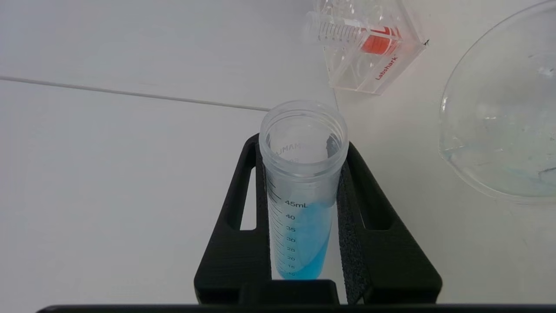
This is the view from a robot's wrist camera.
[INFO] pixel (391, 250) depth value: 71 mm
[INFO] range offset pixel (399, 119) behind pixel (281, 173): 246 mm
[INFO] depth reading for the tube @ (300, 208): 113 mm
[INFO] distance camera to pixel (302, 63): 506 mm
[INFO] extra camera distance pixel (384, 32) compared to pixel (483, 17): 50 mm
[INFO] pixel (399, 119) to the tube @ (300, 208) dist: 284 mm
[INFO] distance camera to pixel (258, 71): 464 mm
